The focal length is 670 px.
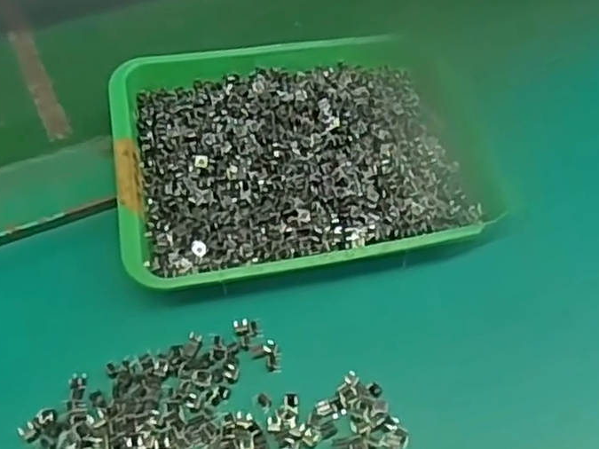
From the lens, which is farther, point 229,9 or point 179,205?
point 229,9

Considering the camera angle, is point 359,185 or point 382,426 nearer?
point 382,426

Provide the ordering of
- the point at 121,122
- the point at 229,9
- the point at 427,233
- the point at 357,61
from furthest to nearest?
the point at 229,9, the point at 357,61, the point at 121,122, the point at 427,233

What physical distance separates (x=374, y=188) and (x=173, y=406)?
0.157 metres

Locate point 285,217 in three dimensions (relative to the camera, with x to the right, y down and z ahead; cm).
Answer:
(-0.8, -0.4, 36.2)

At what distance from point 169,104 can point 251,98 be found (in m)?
0.053

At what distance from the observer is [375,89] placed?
1.384 ft

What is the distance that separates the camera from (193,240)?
0.358m

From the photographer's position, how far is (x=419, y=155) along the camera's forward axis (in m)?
0.393

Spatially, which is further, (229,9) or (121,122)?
(229,9)

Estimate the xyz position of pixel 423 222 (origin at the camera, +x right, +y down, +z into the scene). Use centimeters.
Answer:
(6.9, -0.1, 37.2)

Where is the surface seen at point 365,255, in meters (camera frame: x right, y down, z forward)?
(0.034, 0.016, 0.349)

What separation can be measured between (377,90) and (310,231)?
11.6cm

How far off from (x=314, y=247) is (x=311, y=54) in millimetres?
163

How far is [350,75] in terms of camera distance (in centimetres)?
43.0

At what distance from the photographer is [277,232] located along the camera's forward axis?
14.05 inches

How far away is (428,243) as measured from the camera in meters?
0.354

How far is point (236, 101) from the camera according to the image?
0.407 meters

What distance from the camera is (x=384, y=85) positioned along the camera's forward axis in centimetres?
42.4

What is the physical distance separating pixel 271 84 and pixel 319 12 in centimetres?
76.1

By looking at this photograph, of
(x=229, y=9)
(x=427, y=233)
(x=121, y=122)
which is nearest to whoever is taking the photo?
(x=427, y=233)

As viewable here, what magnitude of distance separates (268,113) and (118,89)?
9.2 centimetres

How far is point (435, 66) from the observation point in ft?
3.337
